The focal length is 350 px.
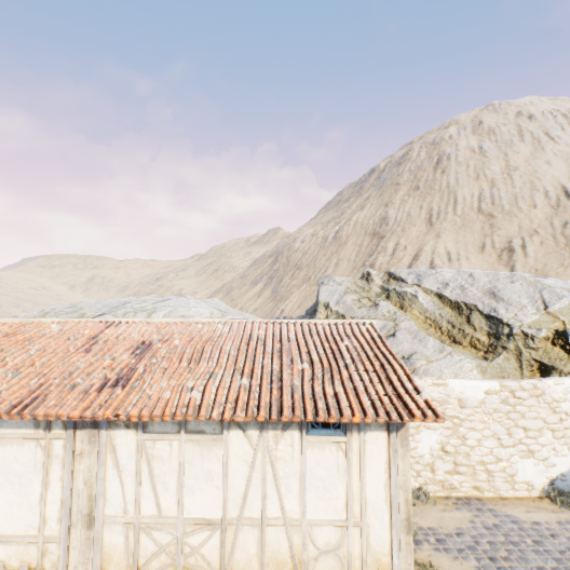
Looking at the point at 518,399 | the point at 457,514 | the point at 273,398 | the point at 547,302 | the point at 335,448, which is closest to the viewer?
the point at 273,398

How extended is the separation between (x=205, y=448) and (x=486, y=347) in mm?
10998

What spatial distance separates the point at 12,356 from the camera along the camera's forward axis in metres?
7.28

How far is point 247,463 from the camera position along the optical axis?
20.4ft

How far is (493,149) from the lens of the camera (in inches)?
2193

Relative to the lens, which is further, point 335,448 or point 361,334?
point 361,334

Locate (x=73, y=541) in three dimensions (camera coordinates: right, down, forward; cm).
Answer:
(-380, 461, 608)

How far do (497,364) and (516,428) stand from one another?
295 cm

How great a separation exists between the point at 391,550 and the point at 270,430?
2.91 meters

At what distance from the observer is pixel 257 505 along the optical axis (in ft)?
20.2

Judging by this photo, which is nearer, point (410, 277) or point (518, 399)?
point (518, 399)

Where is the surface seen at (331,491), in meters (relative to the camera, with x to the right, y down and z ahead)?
(0.82, 3.68, 6.20)

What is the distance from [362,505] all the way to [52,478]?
560 centimetres

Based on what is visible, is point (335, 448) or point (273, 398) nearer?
point (273, 398)

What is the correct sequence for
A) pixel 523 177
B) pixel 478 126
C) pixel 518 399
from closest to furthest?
pixel 518 399, pixel 523 177, pixel 478 126

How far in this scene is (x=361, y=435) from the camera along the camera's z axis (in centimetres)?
626

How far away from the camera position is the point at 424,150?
6607 centimetres

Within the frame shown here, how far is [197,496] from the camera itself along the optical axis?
613 cm

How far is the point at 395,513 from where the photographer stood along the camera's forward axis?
20.2ft

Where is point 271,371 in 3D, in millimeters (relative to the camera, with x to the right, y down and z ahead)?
(-277, 1716, 6812)

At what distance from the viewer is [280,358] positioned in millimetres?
7361

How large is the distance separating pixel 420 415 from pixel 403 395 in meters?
0.48

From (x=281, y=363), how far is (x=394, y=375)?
223 centimetres
